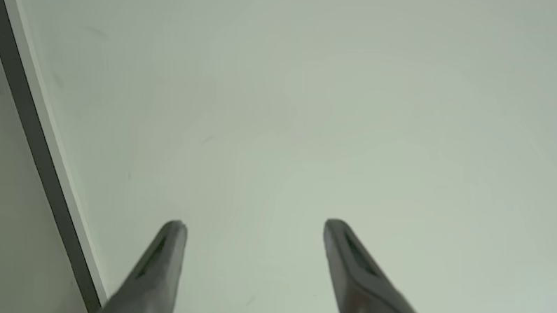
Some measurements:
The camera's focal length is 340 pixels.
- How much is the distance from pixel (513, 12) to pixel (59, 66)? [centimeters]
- 79.1 cm
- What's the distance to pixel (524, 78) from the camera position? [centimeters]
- 65.0 cm
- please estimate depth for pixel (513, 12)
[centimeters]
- 61.3 cm
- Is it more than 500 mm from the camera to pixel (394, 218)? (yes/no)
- yes
